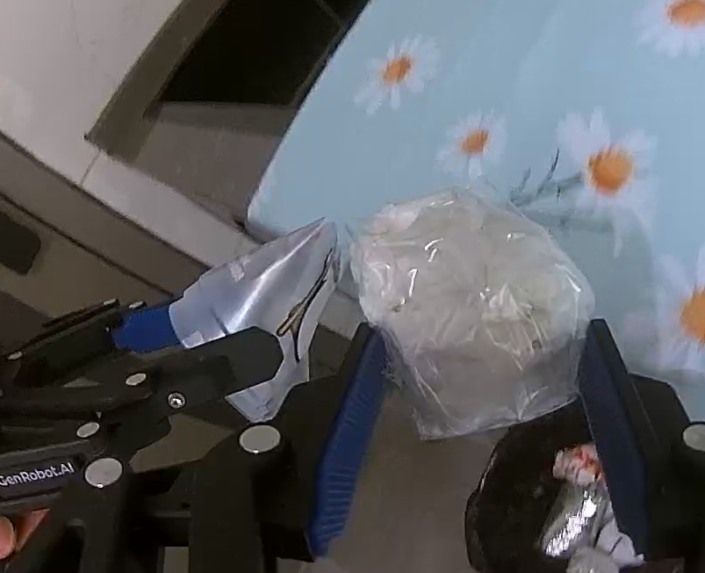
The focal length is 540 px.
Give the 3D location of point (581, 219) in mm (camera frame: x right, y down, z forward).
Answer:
(91, -26, 200)

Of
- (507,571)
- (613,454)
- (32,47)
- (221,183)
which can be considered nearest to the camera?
(613,454)

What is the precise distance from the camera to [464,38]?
296 mm

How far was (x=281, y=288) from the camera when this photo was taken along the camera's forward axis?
18.6cm

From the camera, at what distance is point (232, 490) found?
7.4 centimetres

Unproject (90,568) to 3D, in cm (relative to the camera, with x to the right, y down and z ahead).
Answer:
(-3.6, 3.7, 5.8)

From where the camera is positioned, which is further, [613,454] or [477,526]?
[477,526]

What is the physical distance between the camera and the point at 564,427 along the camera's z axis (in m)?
0.525

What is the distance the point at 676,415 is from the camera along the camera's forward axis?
0.257ft

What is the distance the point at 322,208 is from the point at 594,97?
0.165m

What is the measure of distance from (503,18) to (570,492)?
1.577 feet

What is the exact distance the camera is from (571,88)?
0.744 feet

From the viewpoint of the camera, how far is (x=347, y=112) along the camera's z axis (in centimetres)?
34.1

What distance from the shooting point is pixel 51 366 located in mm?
200

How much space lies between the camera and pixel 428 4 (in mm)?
336

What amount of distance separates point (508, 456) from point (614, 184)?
1.333 feet

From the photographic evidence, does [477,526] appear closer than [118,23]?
Yes

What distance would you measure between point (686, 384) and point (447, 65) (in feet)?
0.736

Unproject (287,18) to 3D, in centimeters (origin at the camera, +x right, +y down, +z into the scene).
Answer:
(-11.6, -40.1, 75.5)

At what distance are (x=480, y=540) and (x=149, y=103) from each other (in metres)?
0.685

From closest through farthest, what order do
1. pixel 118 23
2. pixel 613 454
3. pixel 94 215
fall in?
1. pixel 613 454
2. pixel 118 23
3. pixel 94 215

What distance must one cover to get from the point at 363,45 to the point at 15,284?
662 millimetres

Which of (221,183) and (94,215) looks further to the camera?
(94,215)
